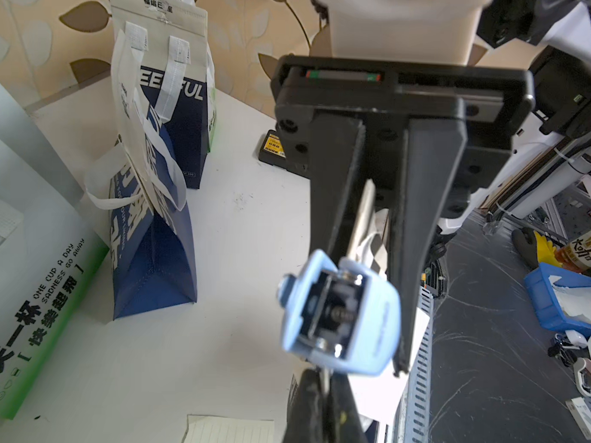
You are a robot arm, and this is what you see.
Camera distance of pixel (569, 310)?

Maybe 56.2 centimetres.

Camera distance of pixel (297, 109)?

Maybe 12.4 centimetres.

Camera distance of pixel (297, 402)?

Maybe 8.0 centimetres.

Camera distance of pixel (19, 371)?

Maybe 32.7 centimetres.

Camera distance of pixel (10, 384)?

Maybe 31.8 centimetres.

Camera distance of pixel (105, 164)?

Maybe 39.6 centimetres.

